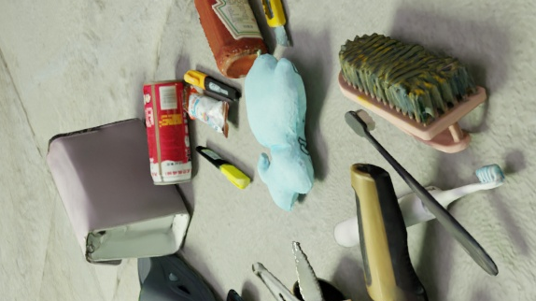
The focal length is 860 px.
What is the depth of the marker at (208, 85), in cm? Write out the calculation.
Opposite edges: (184, 73), (238, 99)
Actual span parallel to the image plane ≈ 7.3 cm
Apparent span = √((238 - 184)² + (99 - 73)²) = 60 px
Distance from the camera = focal length × actual span / apparent span = 860 × 7.3 / 60 = 104.6 cm
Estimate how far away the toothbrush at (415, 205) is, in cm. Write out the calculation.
Opposite edges: (334, 236), (504, 176)
Actual span parallel to the image plane ≈ 15.2 cm
Apparent span = √((504 - 334)² + (236 - 176)²) = 180 px
Distance from the camera = focal length × actual span / apparent span = 860 × 15.2 / 180 = 72.6 cm
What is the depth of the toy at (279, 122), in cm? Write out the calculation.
Opposite edges: (265, 53), (290, 211)
Actual span parallel to the image plane ≈ 16.4 cm
Apparent span = √((290 - 265)² + (211 - 53)²) = 160 px
Distance from the camera = focal length × actual span / apparent span = 860 × 16.4 / 160 = 88.1 cm
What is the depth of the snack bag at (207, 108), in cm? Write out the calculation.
Opposite edges: (189, 86), (227, 136)
Actual span parallel to the image plane ≈ 7.6 cm
Apparent span = √((227 - 189)² + (136 - 86)²) = 63 px
Distance from the camera = focal length × actual span / apparent span = 860 × 7.6 / 63 = 103.7 cm
